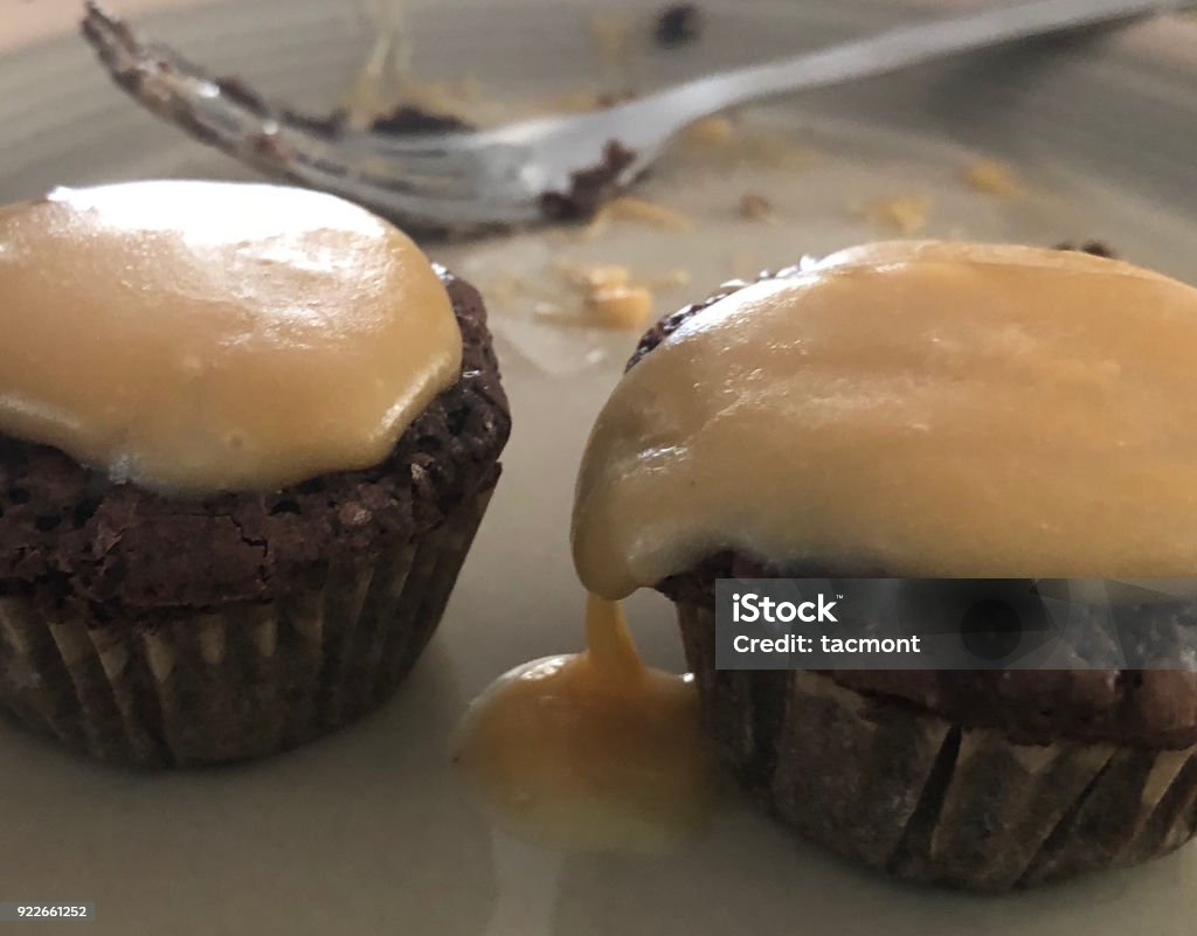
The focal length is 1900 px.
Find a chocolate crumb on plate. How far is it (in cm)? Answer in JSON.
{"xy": [589, 186], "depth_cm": 25.5}
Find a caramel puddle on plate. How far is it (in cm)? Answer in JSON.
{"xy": [590, 748], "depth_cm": 17.7}
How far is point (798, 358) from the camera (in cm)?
16.6
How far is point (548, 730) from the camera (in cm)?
17.9
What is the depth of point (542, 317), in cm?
23.3
